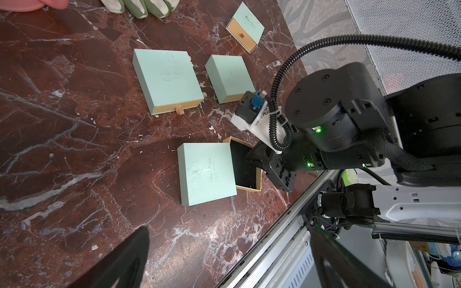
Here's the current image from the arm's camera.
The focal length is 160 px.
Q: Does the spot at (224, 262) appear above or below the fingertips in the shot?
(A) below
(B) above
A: (A) below
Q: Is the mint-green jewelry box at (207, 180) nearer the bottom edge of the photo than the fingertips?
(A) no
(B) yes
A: (A) no
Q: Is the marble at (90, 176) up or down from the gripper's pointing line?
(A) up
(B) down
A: (B) down
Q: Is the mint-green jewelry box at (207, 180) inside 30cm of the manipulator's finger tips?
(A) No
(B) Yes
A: (B) Yes
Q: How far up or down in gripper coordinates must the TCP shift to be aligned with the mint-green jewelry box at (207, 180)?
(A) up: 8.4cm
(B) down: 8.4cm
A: (B) down: 8.4cm
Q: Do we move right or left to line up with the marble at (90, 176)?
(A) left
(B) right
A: (A) left
